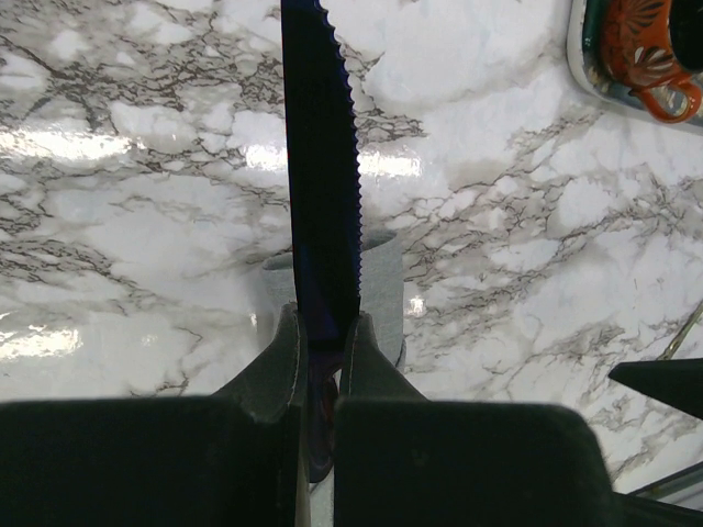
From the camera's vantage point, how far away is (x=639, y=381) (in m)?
0.23

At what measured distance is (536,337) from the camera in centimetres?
37.5

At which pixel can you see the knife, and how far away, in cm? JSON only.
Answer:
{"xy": [321, 165], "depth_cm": 10.9}

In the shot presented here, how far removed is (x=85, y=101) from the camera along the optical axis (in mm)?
204

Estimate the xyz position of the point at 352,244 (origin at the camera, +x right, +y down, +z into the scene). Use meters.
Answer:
(-0.001, -0.007, 0.118)

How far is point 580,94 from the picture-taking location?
34.2 cm

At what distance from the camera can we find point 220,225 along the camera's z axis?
0.796ft

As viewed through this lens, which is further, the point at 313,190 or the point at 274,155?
the point at 274,155

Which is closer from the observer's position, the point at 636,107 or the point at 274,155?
the point at 274,155

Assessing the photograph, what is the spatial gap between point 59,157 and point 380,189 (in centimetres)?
17.6

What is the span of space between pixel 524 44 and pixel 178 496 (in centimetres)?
35.8

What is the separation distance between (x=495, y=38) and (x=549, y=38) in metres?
0.05

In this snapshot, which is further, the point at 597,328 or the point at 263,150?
the point at 597,328

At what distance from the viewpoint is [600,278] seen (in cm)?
39.8

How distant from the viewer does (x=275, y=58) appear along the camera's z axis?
0.24m

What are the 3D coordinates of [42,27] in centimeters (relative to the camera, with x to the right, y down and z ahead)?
(-14.1, -10.9, 19.2)

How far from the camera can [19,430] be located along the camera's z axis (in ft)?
0.10

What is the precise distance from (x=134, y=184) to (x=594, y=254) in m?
0.37
